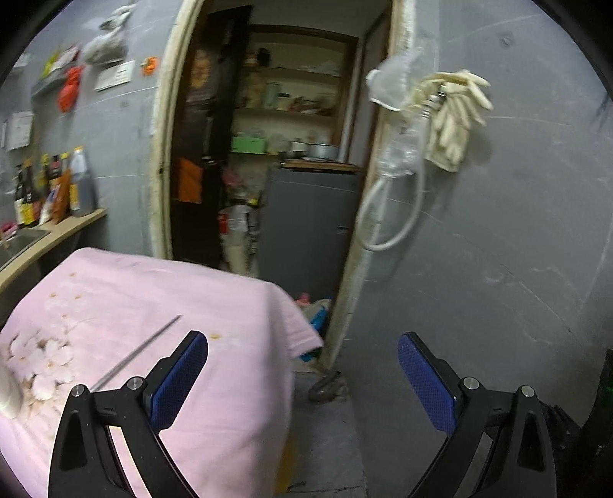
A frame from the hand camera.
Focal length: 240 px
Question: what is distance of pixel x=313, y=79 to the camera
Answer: 146.7 centimeters

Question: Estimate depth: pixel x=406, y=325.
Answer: 63.7 centimeters

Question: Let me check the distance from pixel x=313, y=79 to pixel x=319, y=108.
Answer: 28.8 centimeters

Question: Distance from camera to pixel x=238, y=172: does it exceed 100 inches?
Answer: no

